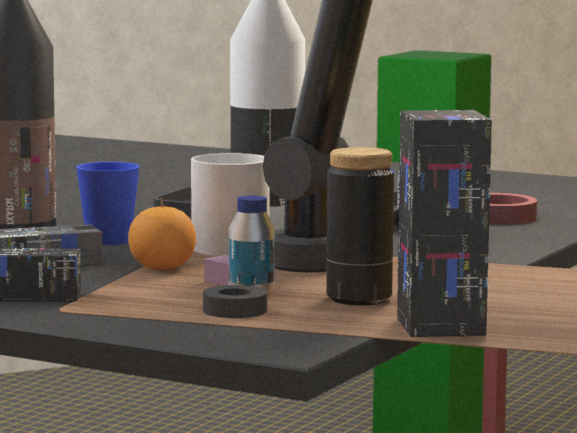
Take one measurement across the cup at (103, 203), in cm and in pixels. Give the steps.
Actual size ~ 6.1 cm
Opposite edges: (81, 203), (134, 203)
Apparent size = 134 - 81 = 53 px
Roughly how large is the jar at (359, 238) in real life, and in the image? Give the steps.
Actual size ~ 15.6 cm
Opposite edges: (358, 305), (361, 147)
Apparent size = sqrt((361 - 358)**2 + (305 - 147)**2) = 158 px
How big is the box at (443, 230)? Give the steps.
Actual size ~ 20.8 cm
Opposite edges: (442, 335), (446, 110)
Apparent size = sqrt((446 - 442)**2 + (335 - 110)**2) = 225 px
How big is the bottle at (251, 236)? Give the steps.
Actual size ~ 9.0 cm
Opposite edges: (251, 195), (251, 285)
Apparent size = 285 - 195 = 90 px
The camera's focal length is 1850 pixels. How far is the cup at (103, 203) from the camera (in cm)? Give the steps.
Distance = focal length * actual size / apparent size = 1850 * 6.1 / 53 = 212.9 cm
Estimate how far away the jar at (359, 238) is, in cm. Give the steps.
Distance = focal length * actual size / apparent size = 1850 * 15.6 / 158 = 182.7 cm
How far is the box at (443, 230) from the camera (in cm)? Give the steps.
Distance = focal length * actual size / apparent size = 1850 * 20.8 / 225 = 171.0 cm
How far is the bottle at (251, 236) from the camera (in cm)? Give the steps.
Distance = focal length * actual size / apparent size = 1850 * 9.0 / 90 = 185.0 cm
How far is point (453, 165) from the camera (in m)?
1.675
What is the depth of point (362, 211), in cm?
180.5
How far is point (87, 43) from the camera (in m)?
4.857
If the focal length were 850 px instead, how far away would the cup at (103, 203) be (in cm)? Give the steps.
Distance = focal length * actual size / apparent size = 850 * 6.1 / 53 = 97.8 cm
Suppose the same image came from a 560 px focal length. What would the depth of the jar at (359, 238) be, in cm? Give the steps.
Distance = focal length * actual size / apparent size = 560 * 15.6 / 158 = 55.3 cm
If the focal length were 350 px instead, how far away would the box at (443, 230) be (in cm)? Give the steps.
Distance = focal length * actual size / apparent size = 350 * 20.8 / 225 = 32.4 cm
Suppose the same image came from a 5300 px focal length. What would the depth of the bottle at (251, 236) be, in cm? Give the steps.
Distance = focal length * actual size / apparent size = 5300 * 9.0 / 90 = 530.0 cm
